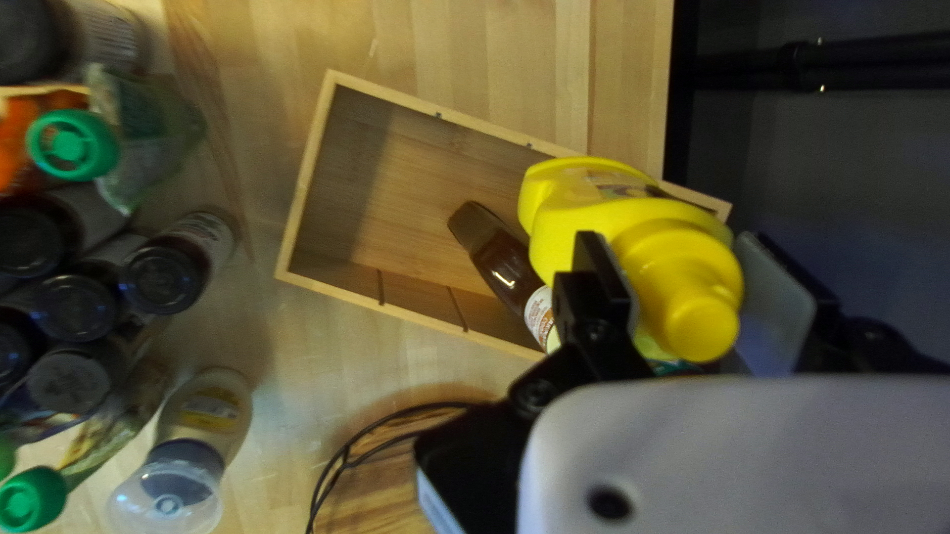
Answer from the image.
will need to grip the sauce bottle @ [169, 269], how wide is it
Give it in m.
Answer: about 0.042 meters
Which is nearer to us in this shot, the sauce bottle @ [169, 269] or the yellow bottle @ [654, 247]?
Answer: the yellow bottle
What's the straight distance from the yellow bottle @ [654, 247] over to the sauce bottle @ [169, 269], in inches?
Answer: about 10.8 inches
